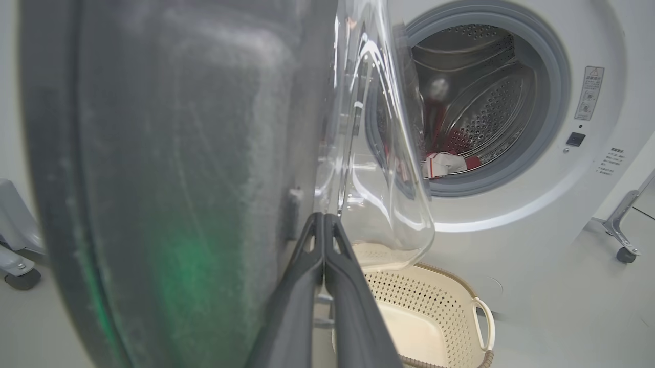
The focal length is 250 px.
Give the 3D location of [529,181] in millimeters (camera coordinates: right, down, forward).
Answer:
(360, -33, 432)

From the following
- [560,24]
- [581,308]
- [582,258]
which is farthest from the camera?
[582,258]

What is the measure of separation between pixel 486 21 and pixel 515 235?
37.6cm

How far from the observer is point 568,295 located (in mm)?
703

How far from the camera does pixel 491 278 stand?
1.762 ft

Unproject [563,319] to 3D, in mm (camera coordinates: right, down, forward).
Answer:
(628, 316, 630)

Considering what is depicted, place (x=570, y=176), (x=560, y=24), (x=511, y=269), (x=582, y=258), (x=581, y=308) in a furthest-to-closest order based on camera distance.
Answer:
(x=582, y=258)
(x=581, y=308)
(x=511, y=269)
(x=570, y=176)
(x=560, y=24)

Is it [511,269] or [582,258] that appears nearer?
[511,269]

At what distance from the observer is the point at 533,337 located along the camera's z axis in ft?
1.89

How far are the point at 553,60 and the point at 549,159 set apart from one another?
0.16m

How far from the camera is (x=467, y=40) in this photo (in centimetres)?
58.5

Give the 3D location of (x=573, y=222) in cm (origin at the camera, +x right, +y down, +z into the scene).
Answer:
(44.2, 3.9, 42.8)

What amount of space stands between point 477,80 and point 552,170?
0.34 meters

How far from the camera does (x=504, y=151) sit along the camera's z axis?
0.45 meters

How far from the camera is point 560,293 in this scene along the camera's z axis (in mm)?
702

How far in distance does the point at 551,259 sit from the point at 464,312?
20.2 cm

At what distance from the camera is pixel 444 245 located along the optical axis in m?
0.52

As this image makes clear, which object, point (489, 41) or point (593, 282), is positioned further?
point (593, 282)

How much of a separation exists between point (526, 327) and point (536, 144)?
0.48 meters

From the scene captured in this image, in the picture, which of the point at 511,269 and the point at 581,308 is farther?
the point at 581,308

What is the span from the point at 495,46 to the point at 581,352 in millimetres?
756

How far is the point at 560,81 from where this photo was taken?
0.35 metres

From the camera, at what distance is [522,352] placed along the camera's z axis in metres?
0.54
